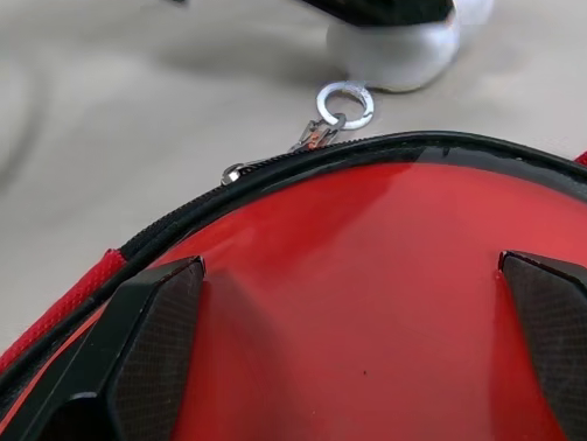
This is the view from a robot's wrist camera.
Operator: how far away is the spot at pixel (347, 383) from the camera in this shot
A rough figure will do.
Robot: 9 centimeters
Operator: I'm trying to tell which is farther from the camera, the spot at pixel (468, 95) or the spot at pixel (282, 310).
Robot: The spot at pixel (468, 95)
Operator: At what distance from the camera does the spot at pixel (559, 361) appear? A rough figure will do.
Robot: 8 centimeters
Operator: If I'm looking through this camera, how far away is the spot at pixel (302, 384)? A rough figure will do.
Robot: 9 centimeters
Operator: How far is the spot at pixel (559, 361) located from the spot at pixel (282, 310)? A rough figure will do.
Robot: 5 centimeters
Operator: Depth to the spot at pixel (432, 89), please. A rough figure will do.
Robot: 16 centimeters
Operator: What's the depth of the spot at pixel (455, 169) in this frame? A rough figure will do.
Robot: 12 centimeters
